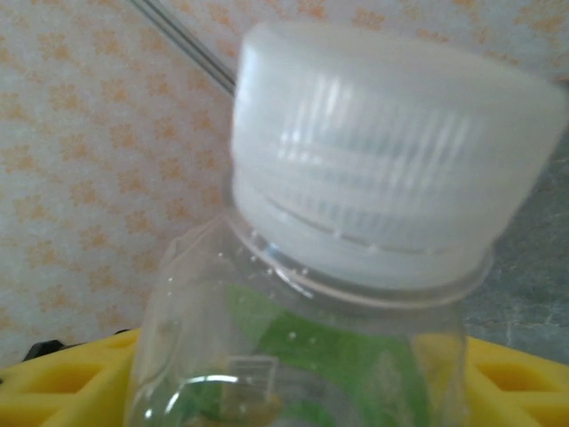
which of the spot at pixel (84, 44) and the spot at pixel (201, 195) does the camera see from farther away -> the spot at pixel (201, 195)
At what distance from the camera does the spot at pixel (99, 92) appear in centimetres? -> 70.0 cm
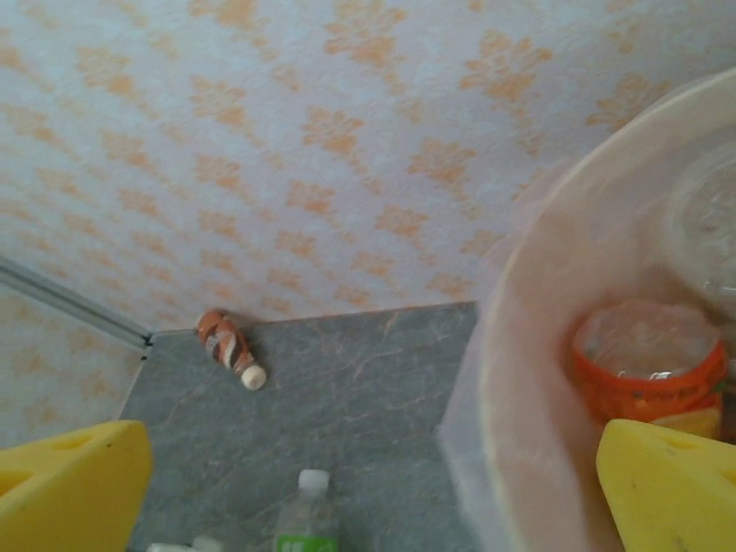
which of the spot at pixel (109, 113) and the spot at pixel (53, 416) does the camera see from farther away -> the spot at pixel (53, 416)
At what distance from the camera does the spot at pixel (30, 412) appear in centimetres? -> 77.6 cm
